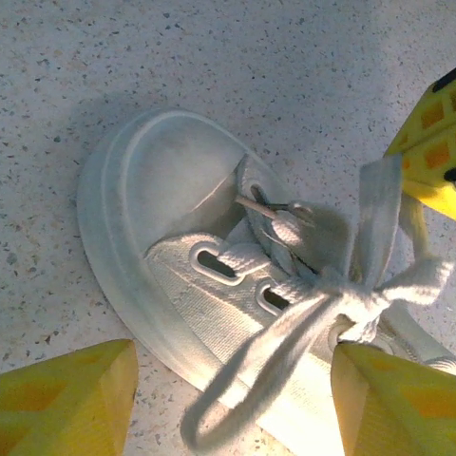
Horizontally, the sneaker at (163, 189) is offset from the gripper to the left.
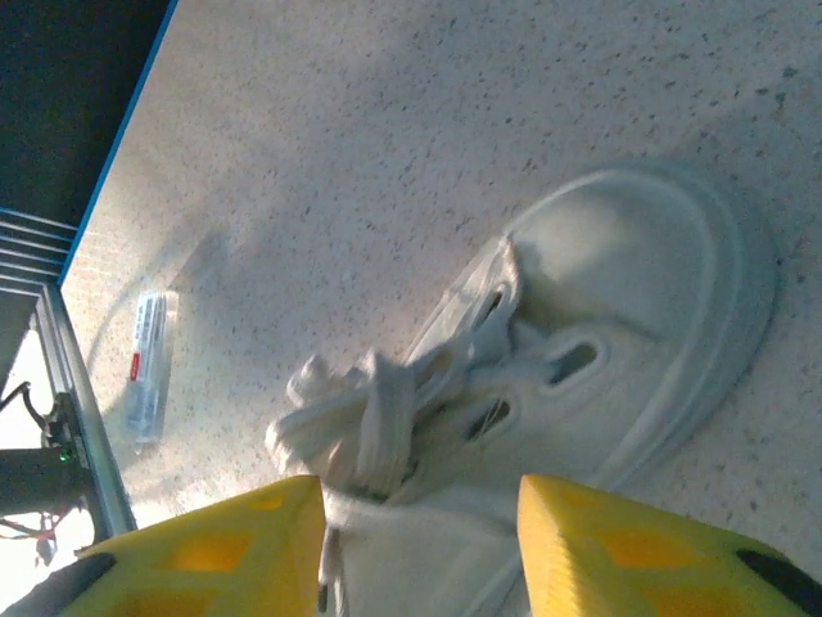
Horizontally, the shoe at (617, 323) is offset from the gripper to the right.
